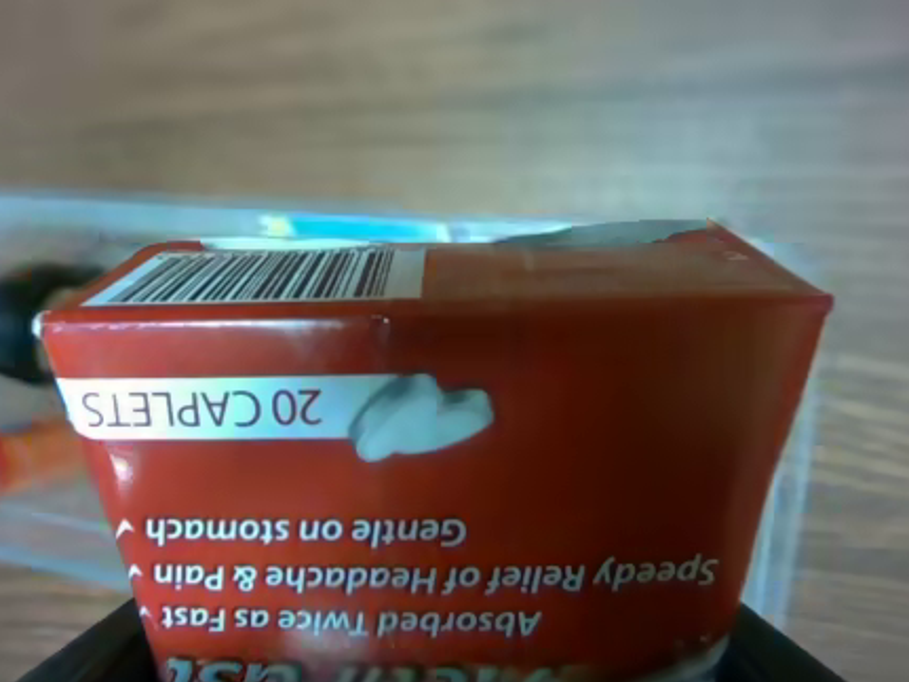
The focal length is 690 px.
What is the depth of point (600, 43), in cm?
29.4
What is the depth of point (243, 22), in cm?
33.0
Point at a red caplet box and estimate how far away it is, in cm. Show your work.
Location: (433, 440)
Edges: (100, 494), (772, 466)
Span in pixels = sqrt((772 - 100)**2 + (494 - 466)**2) = 673 px
Real span ~ 6.1 cm
Depth = focal length * real span / span in pixels = 690 * 6.1 / 673 = 6.3 cm
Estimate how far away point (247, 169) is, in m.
0.331
